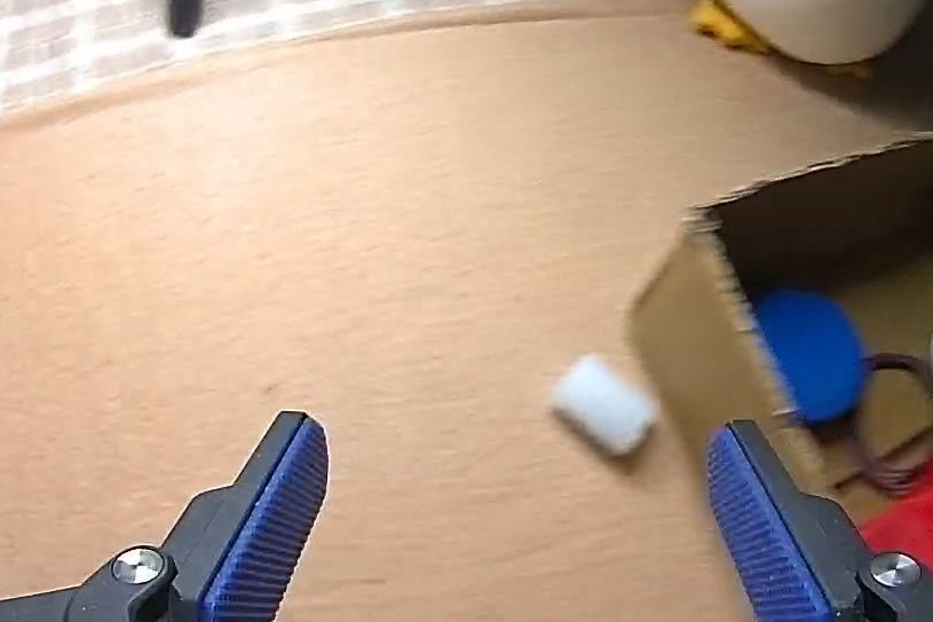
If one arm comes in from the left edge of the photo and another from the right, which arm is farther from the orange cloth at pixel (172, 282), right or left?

Right

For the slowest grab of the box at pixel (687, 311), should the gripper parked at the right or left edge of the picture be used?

Left

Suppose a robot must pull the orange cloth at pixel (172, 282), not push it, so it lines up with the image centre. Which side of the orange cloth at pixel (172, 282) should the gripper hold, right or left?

Right

